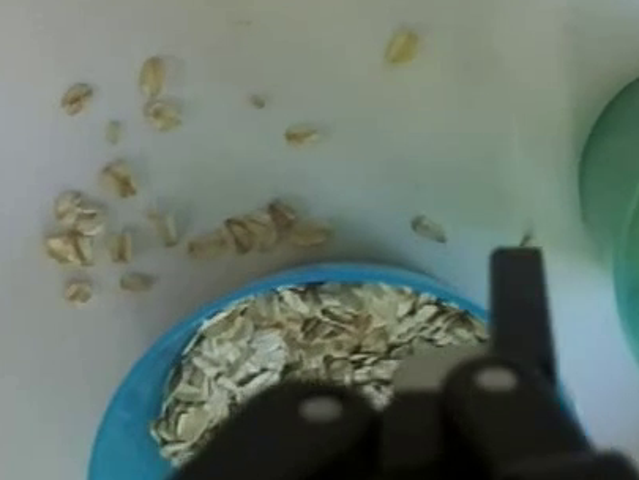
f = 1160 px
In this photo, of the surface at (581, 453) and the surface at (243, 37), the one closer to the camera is the surface at (581, 453).
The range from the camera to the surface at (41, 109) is 12 inches.
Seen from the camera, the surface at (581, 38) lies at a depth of 12 inches.
